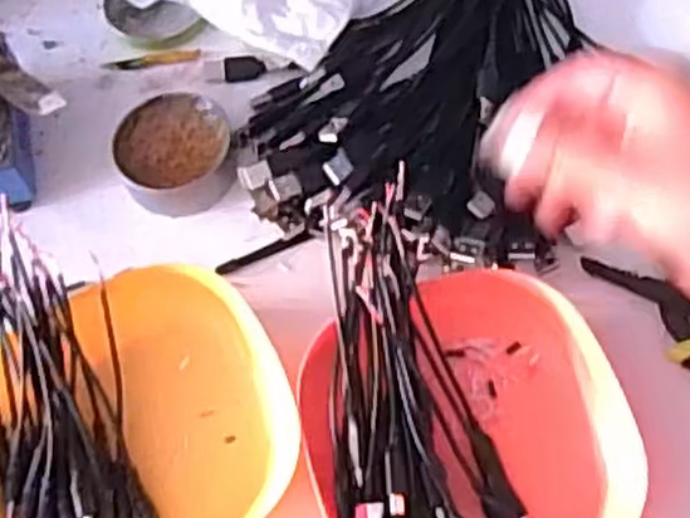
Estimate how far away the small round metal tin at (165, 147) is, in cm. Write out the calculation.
Opposite edges: (174, 92), (174, 218)
Real size ~ 6.9 cm
Size in the image = 218 - 92 = 126 px
Focal length ~ 920 px
Distance = focal length * real size / size in the image = 920 * 6.9 / 126 = 50.4 cm
